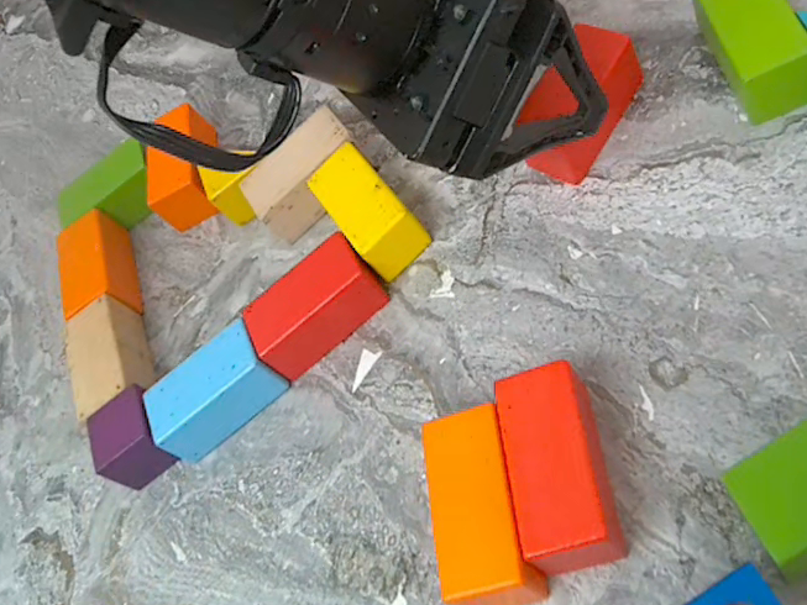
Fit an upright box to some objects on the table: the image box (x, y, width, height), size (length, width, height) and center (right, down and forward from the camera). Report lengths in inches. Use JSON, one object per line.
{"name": "blue block", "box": [143, 321, 145, 141], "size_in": [2.2, 1.1, 1.2], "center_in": [-3.3, 1.4, 15.3]}
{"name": "purple block", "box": [88, 386, 90, 104], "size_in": [1.2, 1.2, 1.2], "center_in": [-4.8, 2.3, 15.7]}

